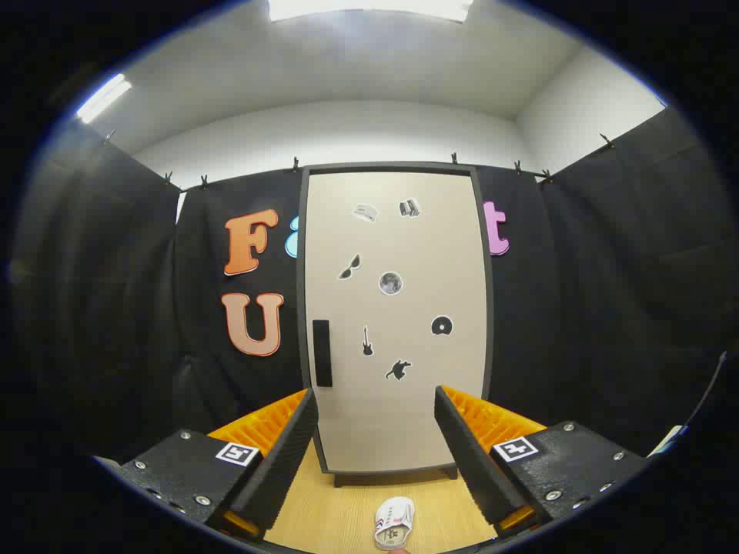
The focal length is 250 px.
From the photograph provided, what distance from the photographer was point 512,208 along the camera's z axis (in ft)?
3.32

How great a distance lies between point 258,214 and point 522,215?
120.0 cm

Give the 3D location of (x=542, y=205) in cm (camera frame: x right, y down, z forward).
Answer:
(86.7, -42.6, 101.4)

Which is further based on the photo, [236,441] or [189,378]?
[189,378]

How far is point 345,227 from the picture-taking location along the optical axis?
40.6cm

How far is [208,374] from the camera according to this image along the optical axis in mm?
876

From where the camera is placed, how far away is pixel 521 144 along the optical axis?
4.621 ft

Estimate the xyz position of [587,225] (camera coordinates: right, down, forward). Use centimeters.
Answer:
(93.7, -27.4, 76.3)

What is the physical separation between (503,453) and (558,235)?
1.26 m

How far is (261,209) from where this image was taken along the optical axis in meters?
1.01

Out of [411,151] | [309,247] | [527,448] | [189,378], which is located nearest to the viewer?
[527,448]

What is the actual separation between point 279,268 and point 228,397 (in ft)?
2.31

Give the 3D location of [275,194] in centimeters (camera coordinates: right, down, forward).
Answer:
(-42.1, -42.6, 101.8)

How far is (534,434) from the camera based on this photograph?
0.203 ft

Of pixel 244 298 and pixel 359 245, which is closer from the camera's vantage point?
pixel 359 245

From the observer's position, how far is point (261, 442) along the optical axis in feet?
0.25

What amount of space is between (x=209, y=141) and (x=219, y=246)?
3.773ft

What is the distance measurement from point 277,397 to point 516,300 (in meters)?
1.10

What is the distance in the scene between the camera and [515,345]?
2.980 feet

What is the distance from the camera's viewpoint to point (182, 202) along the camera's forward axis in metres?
1.02

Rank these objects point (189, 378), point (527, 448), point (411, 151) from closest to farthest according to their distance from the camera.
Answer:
point (527, 448), point (189, 378), point (411, 151)

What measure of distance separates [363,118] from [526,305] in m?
1.58

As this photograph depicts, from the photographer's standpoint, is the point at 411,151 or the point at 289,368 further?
the point at 411,151
